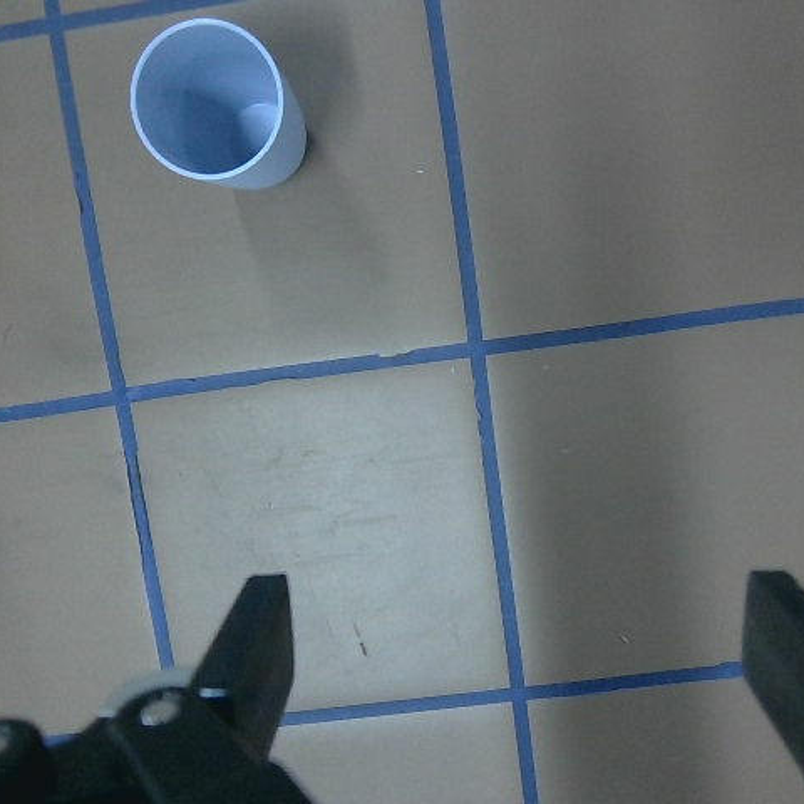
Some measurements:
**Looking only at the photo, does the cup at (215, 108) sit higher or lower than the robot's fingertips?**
Higher.

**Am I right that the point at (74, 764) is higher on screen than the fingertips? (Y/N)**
N.

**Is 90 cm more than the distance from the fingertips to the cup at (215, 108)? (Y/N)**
Y.

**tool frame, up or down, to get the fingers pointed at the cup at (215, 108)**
Up.

